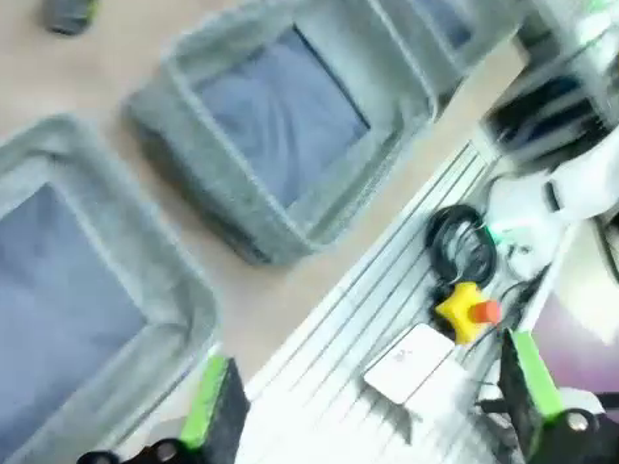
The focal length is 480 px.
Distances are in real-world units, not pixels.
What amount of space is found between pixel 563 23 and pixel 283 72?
150.1cm

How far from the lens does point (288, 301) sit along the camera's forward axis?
1.599ft

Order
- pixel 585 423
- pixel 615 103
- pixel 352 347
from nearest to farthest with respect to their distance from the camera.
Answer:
1. pixel 585 423
2. pixel 352 347
3. pixel 615 103

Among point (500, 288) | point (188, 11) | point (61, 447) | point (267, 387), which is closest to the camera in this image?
point (61, 447)

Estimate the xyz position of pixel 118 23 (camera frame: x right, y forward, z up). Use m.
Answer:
(-0.206, 0.446, 0.220)

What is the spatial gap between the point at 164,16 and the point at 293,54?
0.531 ft

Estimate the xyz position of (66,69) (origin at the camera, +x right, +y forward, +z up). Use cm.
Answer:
(-24.1, 40.8, 15.8)

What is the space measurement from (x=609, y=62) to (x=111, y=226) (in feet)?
6.230

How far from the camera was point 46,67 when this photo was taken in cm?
39.7

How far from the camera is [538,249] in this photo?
0.854 metres

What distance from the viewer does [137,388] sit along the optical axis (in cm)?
37.0

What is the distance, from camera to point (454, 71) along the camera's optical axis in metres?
0.589

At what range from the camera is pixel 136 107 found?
42.1 cm

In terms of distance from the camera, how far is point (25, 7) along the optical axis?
1.285 ft

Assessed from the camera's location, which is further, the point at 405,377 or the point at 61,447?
the point at 405,377

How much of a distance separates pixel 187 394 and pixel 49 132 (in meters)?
0.257

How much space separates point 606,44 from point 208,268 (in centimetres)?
175.3

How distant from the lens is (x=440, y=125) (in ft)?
2.221

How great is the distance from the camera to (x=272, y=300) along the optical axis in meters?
0.478

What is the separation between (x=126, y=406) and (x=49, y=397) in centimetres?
6.8

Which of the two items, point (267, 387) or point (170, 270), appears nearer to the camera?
point (170, 270)

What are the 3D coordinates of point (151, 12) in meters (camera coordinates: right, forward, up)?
(-0.178, 0.469, 0.240)
